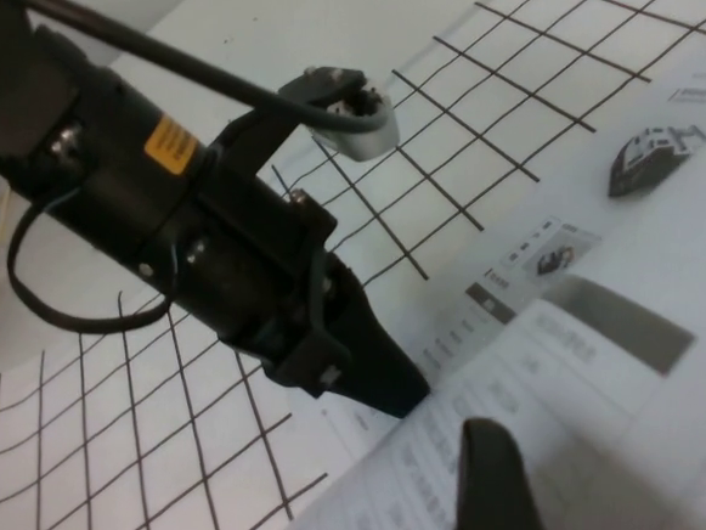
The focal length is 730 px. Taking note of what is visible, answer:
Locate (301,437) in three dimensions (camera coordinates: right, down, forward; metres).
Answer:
(-0.027, 0.091, 0.389)

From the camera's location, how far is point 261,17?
0.862 metres

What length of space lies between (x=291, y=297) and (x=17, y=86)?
111mm

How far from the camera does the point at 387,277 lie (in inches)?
17.28

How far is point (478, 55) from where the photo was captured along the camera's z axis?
548 mm

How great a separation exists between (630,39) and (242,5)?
23.42 inches

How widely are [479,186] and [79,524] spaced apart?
0.316 metres

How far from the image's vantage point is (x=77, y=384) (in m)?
0.553

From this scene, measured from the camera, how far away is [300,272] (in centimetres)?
27.0

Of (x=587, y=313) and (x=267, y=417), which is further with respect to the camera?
(x=267, y=417)

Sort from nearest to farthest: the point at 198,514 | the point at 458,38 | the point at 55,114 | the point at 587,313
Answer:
the point at 55,114 → the point at 587,313 → the point at 198,514 → the point at 458,38

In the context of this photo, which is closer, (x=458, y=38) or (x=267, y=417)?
(x=267, y=417)

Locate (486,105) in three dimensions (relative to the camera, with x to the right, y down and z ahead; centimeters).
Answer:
(9.0, -10.7, 50.0)

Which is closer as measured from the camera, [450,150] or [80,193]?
[80,193]

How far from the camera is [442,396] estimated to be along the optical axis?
332 millimetres

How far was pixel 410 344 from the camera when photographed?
0.383 m

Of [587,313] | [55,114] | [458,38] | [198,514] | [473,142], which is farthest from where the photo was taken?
[458,38]

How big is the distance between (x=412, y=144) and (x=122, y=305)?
0.269 meters

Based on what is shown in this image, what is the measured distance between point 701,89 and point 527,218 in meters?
0.113

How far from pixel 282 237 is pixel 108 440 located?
0.284 meters

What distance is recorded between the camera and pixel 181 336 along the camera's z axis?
1.700 feet

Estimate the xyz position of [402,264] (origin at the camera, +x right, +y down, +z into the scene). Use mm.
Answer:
(30, 0, 439)

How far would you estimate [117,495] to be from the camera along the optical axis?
0.442 m
